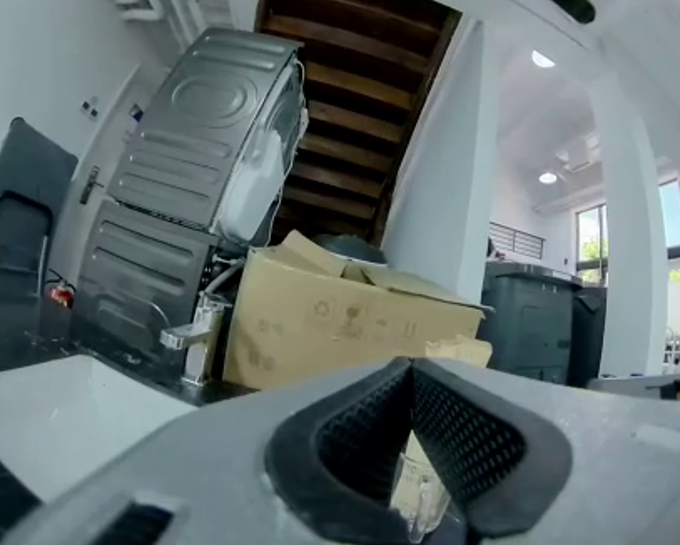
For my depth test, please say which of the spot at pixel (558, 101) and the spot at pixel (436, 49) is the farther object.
spot at pixel (558, 101)

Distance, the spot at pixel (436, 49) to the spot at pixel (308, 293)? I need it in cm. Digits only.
169.9

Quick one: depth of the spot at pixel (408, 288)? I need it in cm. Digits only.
54.4

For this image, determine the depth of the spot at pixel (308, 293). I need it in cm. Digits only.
52.0

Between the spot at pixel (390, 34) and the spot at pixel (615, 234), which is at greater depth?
spot at pixel (390, 34)

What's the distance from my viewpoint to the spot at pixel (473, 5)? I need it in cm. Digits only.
77.4

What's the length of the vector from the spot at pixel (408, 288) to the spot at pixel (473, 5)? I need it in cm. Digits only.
155.6

